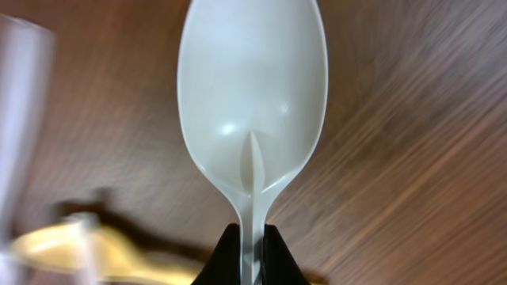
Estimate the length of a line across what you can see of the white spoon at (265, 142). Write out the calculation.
Physical span: about 5.5 cm
Opposite edges: (185, 142), (316, 142)
Span in pixels = 316 - 185 = 131 px
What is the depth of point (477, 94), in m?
0.105
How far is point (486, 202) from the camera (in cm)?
12.5
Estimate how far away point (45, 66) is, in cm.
10.1
